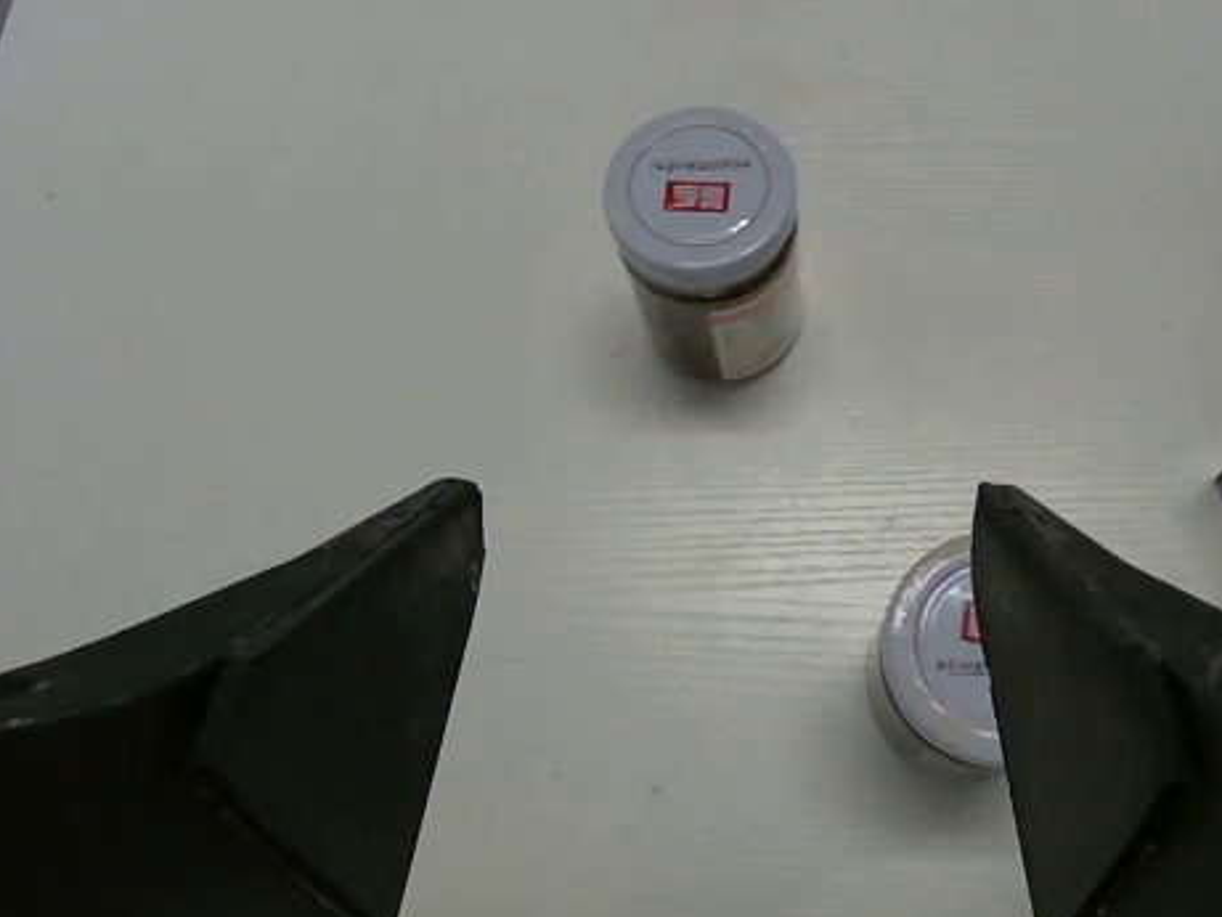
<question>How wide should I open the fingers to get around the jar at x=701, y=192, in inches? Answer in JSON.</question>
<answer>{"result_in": 2.2}</answer>
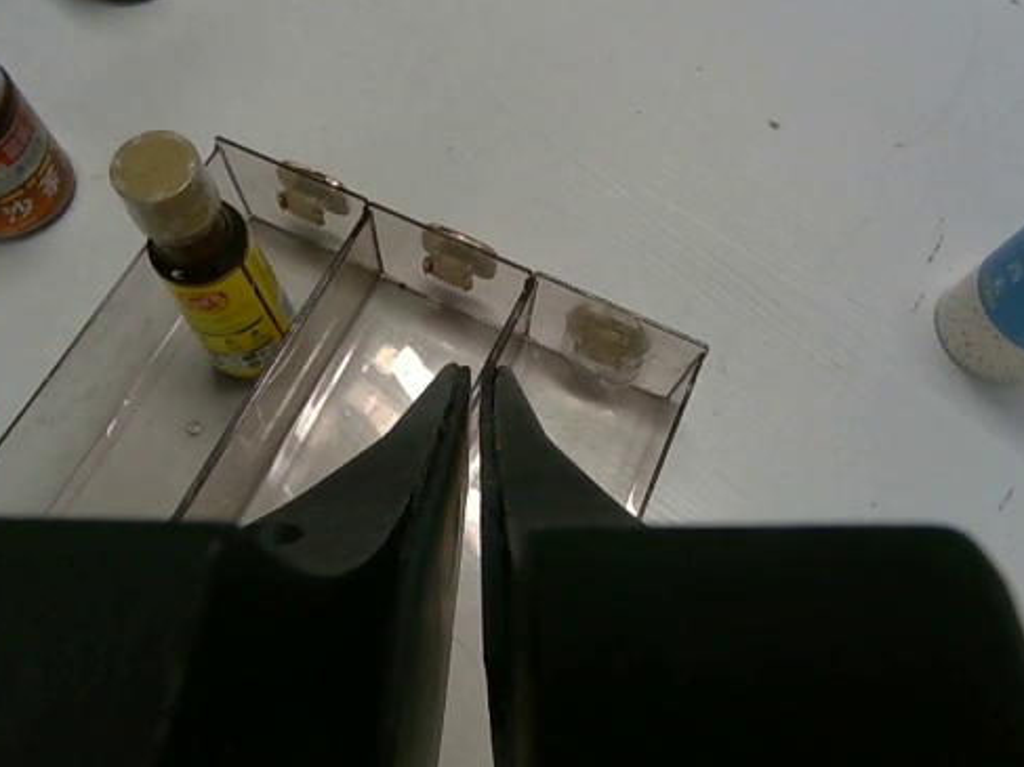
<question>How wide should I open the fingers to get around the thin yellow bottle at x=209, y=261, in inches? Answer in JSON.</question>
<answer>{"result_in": 1.4}</answer>
